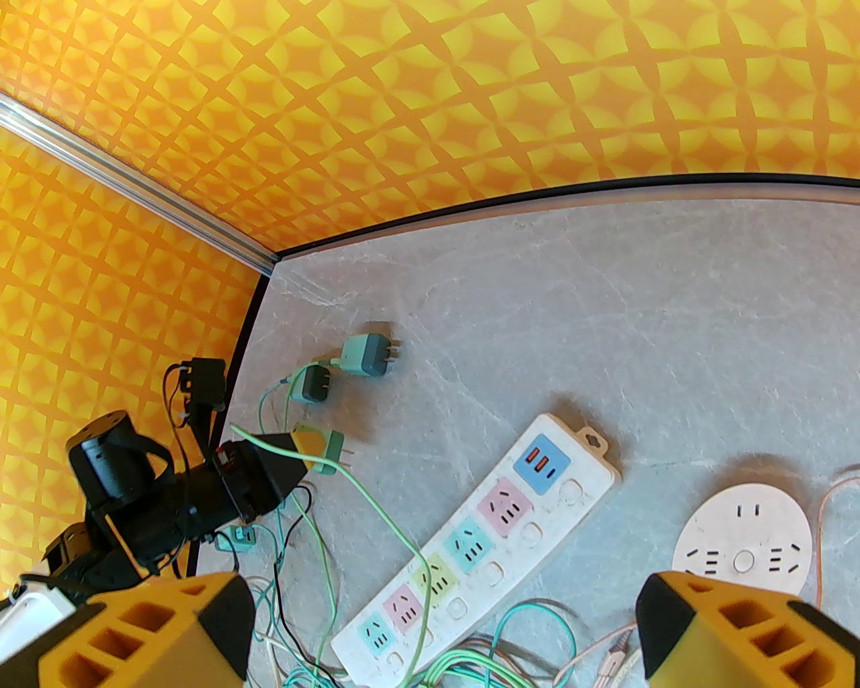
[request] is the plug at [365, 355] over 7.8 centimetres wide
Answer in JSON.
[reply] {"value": false}
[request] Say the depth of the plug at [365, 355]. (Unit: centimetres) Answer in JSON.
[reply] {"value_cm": 46.0}
